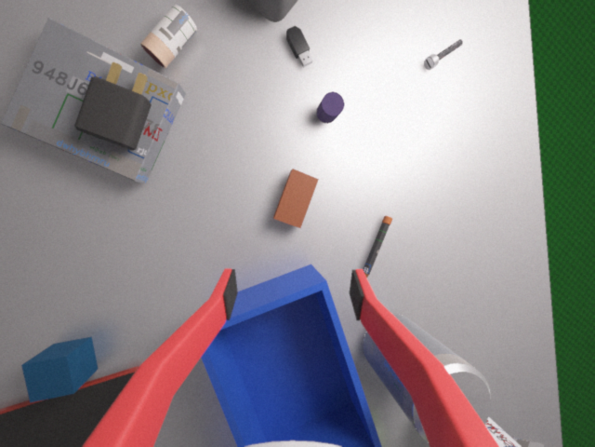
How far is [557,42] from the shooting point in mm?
1354

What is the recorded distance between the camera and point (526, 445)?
1.196 ft

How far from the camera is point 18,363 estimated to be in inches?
10.18

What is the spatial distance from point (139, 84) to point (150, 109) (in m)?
0.021

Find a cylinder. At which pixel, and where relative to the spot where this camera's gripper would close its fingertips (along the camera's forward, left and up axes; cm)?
(330,107), offset (9.1, -3.7, 16.0)

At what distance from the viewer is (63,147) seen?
23.1 centimetres

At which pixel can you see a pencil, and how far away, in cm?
(376, 245), 30.0 cm

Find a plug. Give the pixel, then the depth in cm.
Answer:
(114, 110), 21.8 cm

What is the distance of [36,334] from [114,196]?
16.1cm

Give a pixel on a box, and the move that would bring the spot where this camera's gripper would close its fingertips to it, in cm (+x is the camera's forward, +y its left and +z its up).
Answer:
[63,92], offset (5.4, 20.7, 15.7)

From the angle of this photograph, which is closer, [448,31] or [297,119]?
[297,119]

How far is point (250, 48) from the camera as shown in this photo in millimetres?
274

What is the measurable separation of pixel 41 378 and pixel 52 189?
0.576 ft

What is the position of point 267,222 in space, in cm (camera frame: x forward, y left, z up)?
(28.8, 3.4, 0.2)

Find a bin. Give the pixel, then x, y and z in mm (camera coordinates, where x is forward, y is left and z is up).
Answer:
(288, 367), at (300, 10, -169)

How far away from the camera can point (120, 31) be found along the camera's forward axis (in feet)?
0.832

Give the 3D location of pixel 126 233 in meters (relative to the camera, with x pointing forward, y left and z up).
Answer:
(0.266, 0.178, -0.010)

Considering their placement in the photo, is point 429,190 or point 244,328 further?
point 429,190

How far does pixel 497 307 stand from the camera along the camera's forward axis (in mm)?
343

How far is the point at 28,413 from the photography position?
255mm

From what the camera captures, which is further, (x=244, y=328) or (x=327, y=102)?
(x=244, y=328)

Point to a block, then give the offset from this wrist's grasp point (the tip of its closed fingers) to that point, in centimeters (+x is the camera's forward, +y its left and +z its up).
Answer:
(296, 198), offset (9.8, -0.1, 6.6)

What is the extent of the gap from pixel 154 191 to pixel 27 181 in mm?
116
